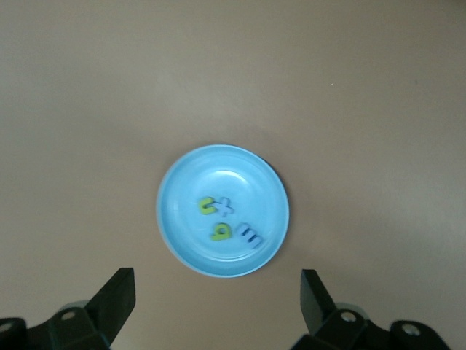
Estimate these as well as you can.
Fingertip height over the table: 0.273 m.
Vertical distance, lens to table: 0.428 m.
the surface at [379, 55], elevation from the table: 0.000 m.
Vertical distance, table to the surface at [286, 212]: 0.022 m.
